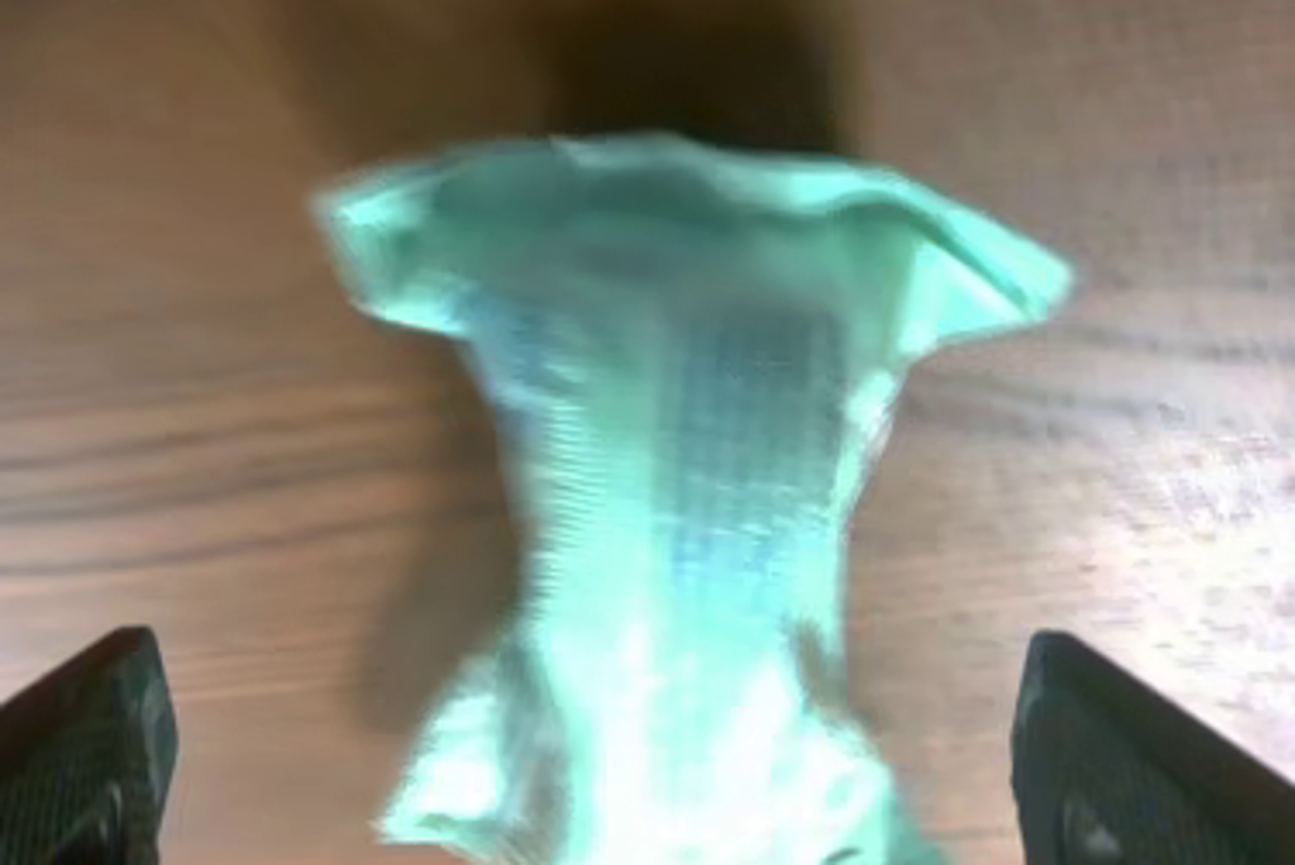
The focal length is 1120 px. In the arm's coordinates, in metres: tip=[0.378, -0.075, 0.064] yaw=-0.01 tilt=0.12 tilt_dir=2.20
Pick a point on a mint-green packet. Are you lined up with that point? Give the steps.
Mint-green packet: pixel (693, 294)
Going straight down, the gripper lands at: (616, 505)
Offset right in the image ≈ 0.008 m
Offset up in the image ≈ 0.022 m
Image right, in the arm's axes = (cos(yaw), sin(yaw)) = (cos(-0.01), sin(-0.01)) = (1.000, -0.010)
Image up, in the arm's axes = (-sin(yaw), cos(yaw)) = (0.010, 1.000)
Move = offset right × image right + offset up × image up = 0.008 × (1.000, -0.010) + 0.022 × (0.010, 1.000) = (0.008, 0.022) m
Target = tip + move = (0.378, -0.075) + (0.008, 0.022) = (0.386, -0.053) m
Distance to move = √(0.008² + 0.022²) = 0.023 m
Lined up (within 0.02 m)? 0.023 ≥ 0.02, so no
